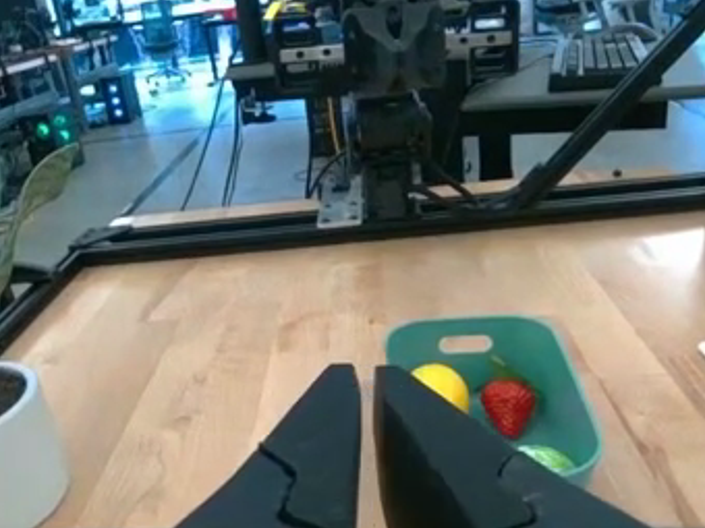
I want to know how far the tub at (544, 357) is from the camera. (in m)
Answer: ~0.421 m
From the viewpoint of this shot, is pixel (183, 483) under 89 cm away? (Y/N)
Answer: Y
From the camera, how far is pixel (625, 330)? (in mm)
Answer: ~525 mm
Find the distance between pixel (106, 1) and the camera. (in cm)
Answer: ~475.4 cm
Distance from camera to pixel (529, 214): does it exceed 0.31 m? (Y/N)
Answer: Y
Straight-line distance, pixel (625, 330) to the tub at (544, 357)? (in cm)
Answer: ~13.8 cm
